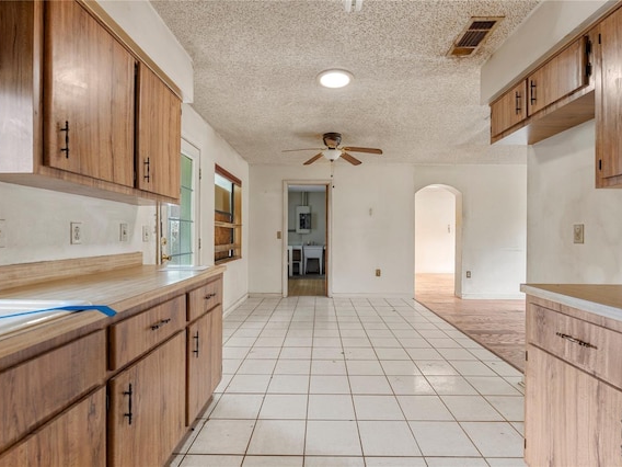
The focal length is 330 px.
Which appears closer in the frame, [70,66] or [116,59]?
[70,66]

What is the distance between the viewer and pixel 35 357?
0.80 m

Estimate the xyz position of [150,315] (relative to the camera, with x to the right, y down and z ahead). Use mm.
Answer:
(-644, 328, 1339)

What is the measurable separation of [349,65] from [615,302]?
207 cm

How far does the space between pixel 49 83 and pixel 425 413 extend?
8.07 ft

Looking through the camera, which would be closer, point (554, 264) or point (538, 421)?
point (538, 421)

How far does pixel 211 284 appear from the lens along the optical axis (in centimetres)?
207

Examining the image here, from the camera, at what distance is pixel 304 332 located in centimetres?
366

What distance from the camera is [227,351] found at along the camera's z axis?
10.1 ft

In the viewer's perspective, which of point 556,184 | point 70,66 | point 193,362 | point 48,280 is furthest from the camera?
point 556,184

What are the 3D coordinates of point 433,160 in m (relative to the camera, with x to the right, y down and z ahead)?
(1.99, -1.19, 5.35)

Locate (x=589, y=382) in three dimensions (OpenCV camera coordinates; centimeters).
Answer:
(98, 52, 115)

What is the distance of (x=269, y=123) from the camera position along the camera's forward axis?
3.66 meters

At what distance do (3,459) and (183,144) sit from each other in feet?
9.20

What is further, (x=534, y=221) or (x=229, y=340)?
(x=229, y=340)

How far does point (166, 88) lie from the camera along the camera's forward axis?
208 cm

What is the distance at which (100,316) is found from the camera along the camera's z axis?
3.21ft

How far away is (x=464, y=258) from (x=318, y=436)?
4623mm

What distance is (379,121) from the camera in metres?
3.55

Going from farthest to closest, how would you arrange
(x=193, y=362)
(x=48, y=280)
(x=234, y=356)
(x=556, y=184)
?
(x=234, y=356), (x=556, y=184), (x=193, y=362), (x=48, y=280)

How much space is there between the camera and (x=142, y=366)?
50.3 inches

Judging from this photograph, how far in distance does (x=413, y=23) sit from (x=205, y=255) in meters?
2.91

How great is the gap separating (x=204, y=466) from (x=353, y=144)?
3830 mm
